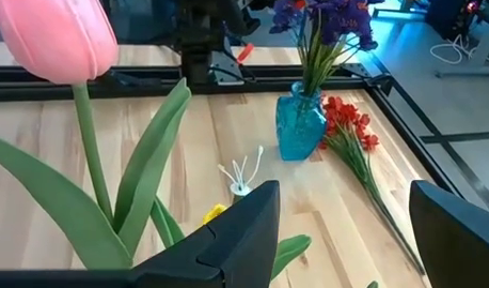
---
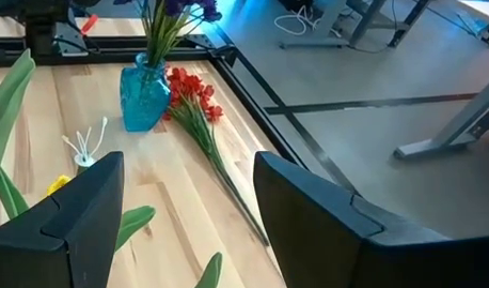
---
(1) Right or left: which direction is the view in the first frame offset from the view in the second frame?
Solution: left
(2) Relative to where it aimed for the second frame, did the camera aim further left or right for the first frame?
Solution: left
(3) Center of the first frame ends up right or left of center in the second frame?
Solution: left
